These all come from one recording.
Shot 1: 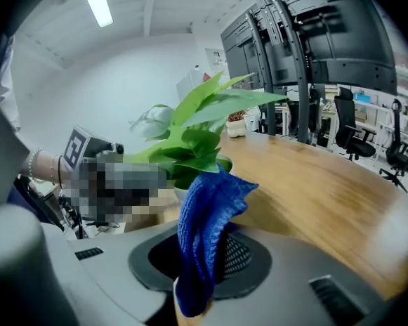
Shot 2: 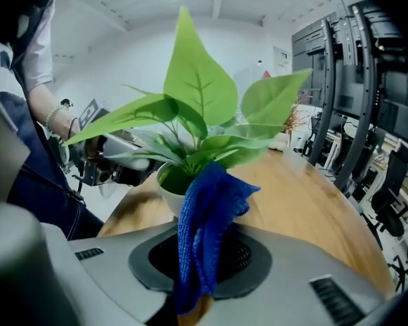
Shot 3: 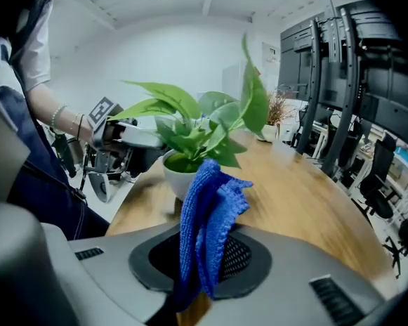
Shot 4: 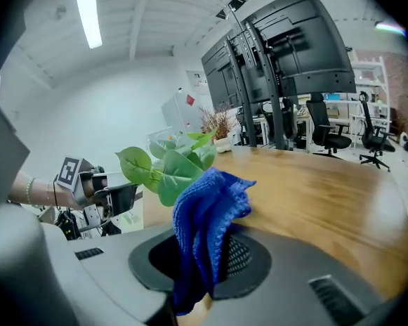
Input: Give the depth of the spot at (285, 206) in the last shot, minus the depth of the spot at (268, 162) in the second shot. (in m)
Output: -0.155 m
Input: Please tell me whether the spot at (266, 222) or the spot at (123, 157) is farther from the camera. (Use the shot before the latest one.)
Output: the spot at (123, 157)
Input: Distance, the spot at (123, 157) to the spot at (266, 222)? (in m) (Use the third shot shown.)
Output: 0.315 m
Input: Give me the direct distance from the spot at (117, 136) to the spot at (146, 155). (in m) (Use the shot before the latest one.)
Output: 0.074 m
